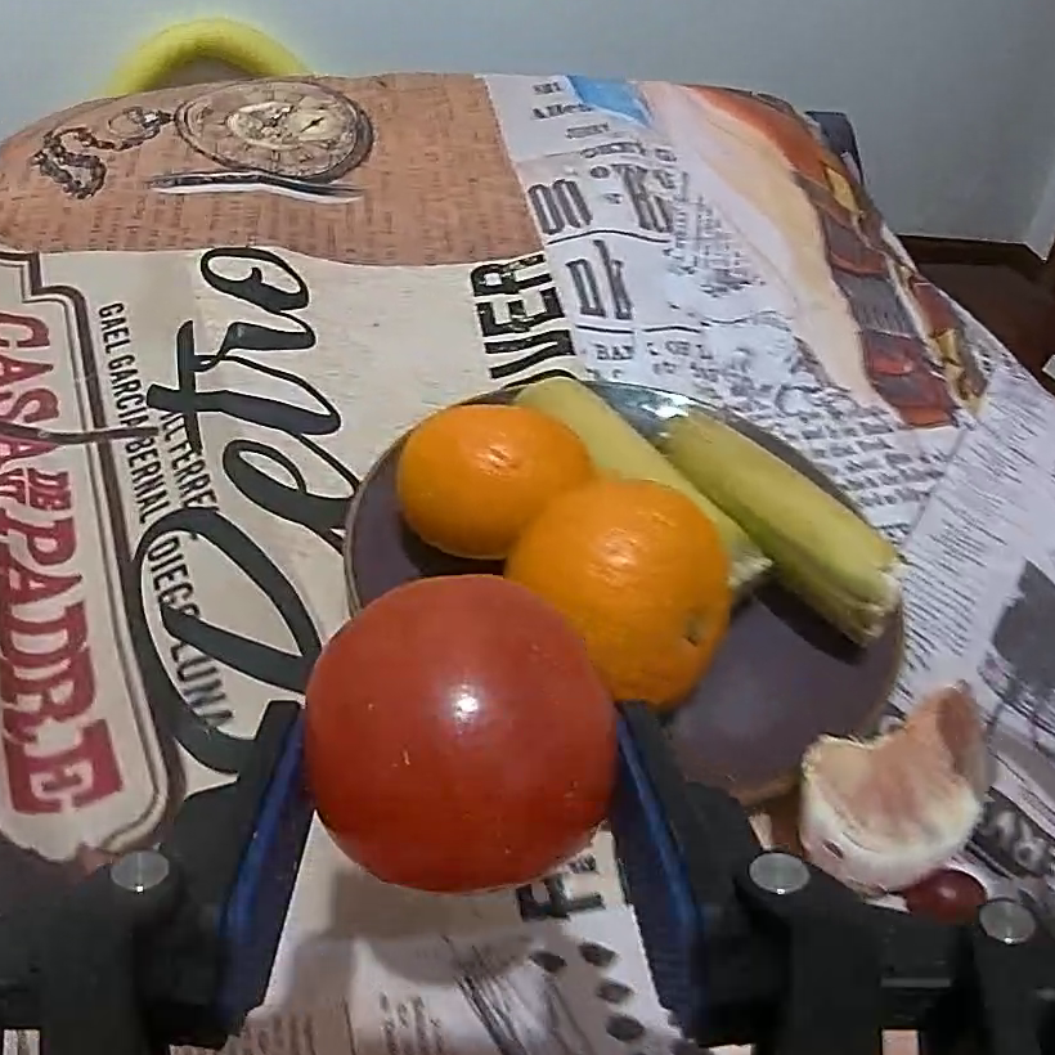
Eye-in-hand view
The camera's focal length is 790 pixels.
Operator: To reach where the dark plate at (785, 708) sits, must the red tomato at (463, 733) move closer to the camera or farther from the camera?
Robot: Farther.
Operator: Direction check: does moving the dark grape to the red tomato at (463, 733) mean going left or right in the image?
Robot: Left.
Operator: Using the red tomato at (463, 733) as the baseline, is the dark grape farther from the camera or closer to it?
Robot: Farther.
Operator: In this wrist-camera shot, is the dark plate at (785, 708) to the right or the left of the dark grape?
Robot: Left.
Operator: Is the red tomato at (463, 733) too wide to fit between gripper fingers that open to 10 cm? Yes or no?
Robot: No.
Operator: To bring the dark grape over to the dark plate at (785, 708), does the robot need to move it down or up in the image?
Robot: Up.
